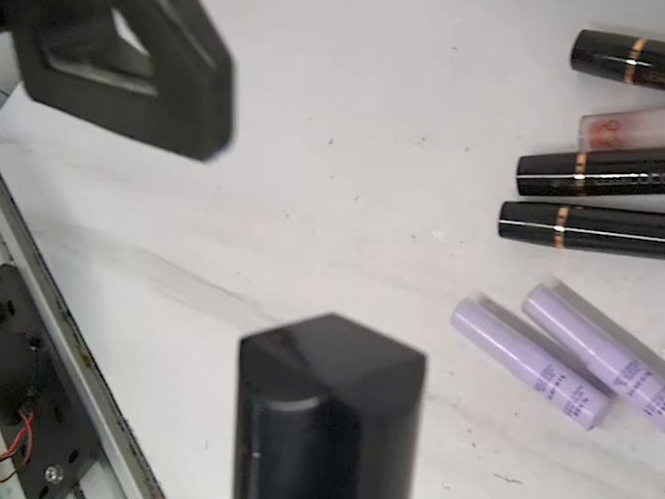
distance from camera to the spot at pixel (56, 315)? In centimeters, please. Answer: 50.1 centimeters
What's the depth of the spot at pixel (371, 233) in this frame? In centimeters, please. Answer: 39.0 centimeters
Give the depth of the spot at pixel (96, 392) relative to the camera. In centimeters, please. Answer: 46.1 centimeters
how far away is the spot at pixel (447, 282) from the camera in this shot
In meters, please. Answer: 0.359 meters
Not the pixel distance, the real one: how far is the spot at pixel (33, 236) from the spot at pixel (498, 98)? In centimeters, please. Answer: 39.2 centimeters
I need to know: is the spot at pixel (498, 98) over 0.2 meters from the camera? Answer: yes
